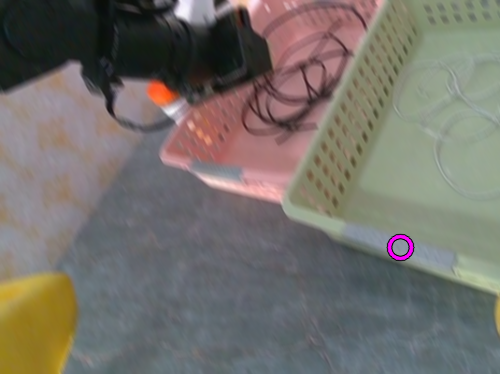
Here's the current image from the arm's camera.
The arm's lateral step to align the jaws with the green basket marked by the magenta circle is 0.07 metres to the right.
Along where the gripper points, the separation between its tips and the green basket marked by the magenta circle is 0.14 metres.
